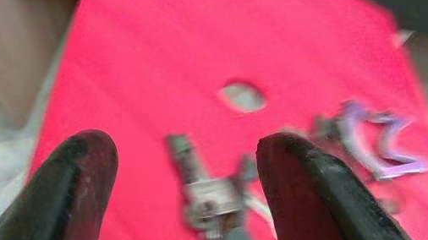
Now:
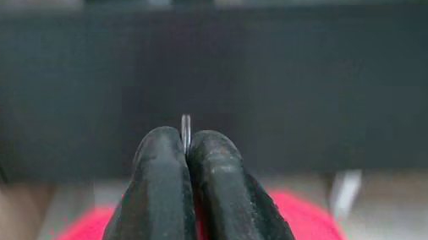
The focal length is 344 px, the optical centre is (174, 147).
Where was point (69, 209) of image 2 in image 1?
hidden
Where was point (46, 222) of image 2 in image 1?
[62, 46]
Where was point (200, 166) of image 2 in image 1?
on the gripper
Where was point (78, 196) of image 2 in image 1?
hidden
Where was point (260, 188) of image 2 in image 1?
on the gripper
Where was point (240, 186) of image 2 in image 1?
on the gripper
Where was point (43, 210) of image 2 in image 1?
[59, 32]
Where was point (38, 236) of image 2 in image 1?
[53, 57]
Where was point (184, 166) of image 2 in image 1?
on the gripper
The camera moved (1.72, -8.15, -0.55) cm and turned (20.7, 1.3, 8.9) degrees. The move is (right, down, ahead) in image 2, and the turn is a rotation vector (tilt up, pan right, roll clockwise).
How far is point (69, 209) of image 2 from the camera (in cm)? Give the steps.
Match in image 1: hidden, so can't triangulate
Depth ≈ 96.2 cm
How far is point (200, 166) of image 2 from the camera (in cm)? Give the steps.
Match in image 1: it moves with the camera, so can't triangulate
Depth ≈ 7.4 cm
